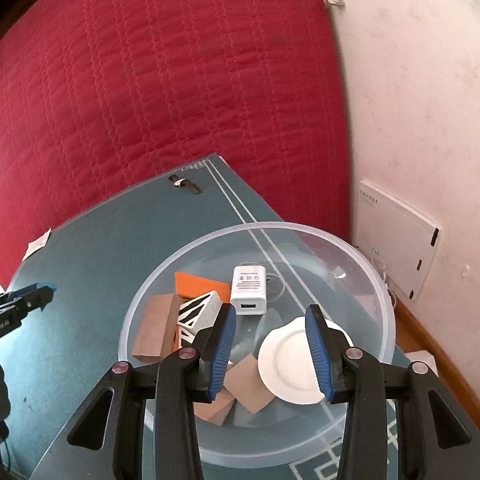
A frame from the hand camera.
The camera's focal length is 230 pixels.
Which vertical direction in the frame gets the white USB power adapter over to the dish @ 285,364?
=> down
Which way does the wooden block @ 244,384 have to go in the picture to reach the white USB power adapter? Up or down?
=> up
Is the white USB power adapter too wide to fit between gripper fingers that open to 4 centimeters?
=> no
